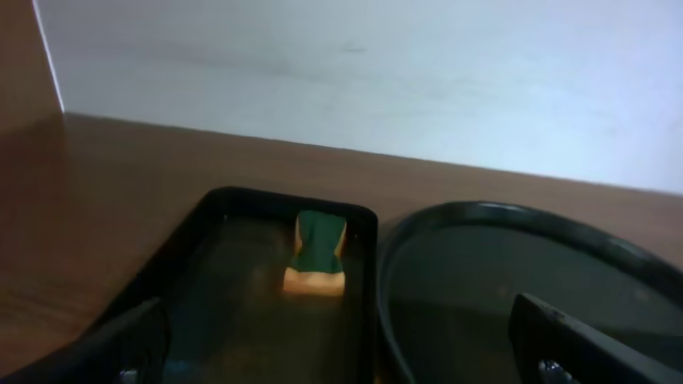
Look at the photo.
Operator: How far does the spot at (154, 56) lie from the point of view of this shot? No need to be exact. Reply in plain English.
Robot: The spot at (154, 56) sits about 59 centimetres away.
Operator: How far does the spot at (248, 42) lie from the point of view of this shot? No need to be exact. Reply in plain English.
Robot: It's 57 centimetres away.
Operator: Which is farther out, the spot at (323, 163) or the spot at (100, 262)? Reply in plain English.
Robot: The spot at (323, 163) is the farther one.
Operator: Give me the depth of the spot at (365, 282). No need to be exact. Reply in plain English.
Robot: I'd estimate 33 centimetres.
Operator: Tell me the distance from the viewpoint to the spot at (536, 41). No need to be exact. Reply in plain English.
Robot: 52 centimetres from the camera.
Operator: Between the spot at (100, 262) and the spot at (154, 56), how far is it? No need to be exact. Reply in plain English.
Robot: 41 centimetres or so.
